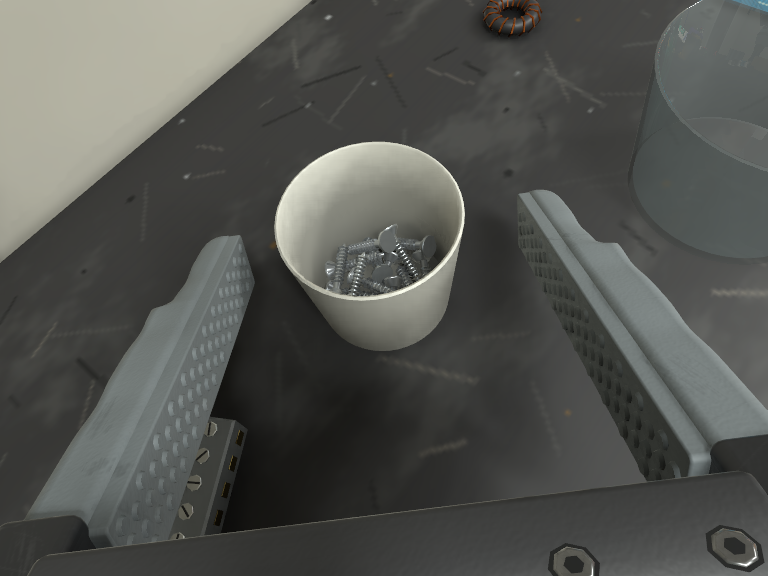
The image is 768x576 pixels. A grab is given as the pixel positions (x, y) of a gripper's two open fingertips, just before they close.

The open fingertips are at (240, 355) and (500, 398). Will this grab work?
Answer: No

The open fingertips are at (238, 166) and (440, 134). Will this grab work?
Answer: No

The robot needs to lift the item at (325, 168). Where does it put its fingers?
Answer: [[265, 294], [494, 244]]

